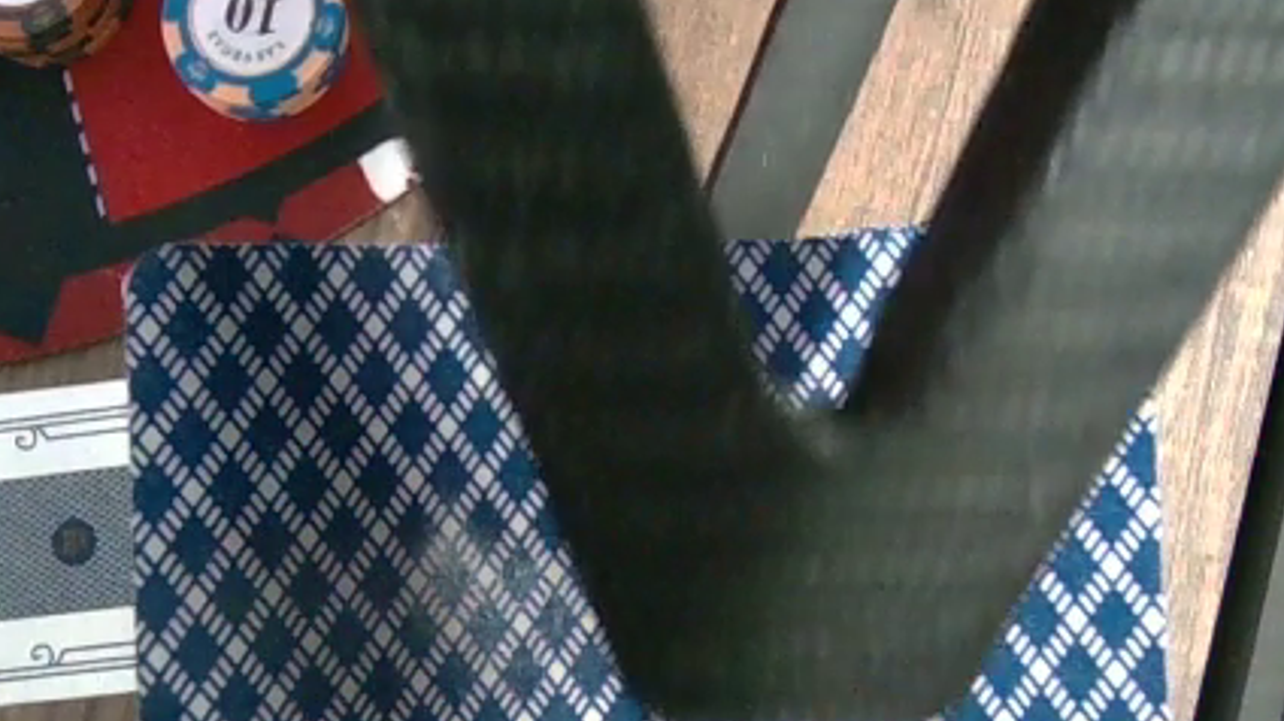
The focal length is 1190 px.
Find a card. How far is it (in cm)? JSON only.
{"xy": [19, 474], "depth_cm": 24.5}
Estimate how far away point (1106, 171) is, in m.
0.044
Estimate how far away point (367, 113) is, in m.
0.264
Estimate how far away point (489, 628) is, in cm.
6.8
